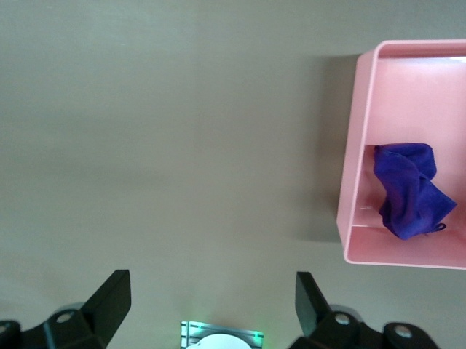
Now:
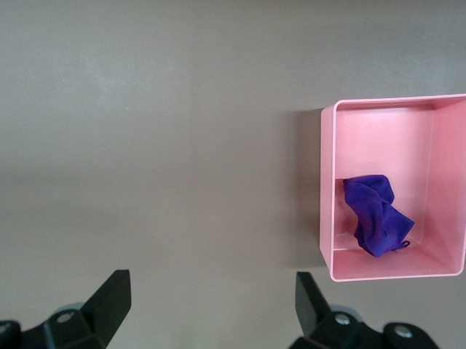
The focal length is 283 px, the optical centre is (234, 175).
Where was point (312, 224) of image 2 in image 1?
[331, 195]
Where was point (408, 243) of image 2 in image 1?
[443, 226]
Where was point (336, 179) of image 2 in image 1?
[366, 146]
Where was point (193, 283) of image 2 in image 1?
[194, 245]
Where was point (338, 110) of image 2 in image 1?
[381, 57]
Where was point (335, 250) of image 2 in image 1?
[354, 226]
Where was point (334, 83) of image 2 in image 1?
[380, 20]
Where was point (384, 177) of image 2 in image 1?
[428, 147]
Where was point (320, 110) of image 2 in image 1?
[356, 56]
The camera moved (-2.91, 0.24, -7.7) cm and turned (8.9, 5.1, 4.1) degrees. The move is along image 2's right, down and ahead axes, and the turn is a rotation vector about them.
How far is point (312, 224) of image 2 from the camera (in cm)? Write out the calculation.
Same point in image 1: (331, 195)
Lens distortion: small
Without the rotation = (331, 195) rotated by (-8.9, -5.1, -4.1) degrees = (308, 233)
Shift in y = 233 - 224 = 9 px, too small to triangulate
Depth ~ 59.4 cm
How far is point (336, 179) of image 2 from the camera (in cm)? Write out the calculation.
Same point in image 1: (366, 146)
Lens distortion: small
Without the rotation = (366, 146) rotated by (-8.9, -5.1, -4.1) degrees = (335, 182)
Shift in y = 182 - 179 = 3 px, too small to triangulate
Depth ~ 57.6 cm
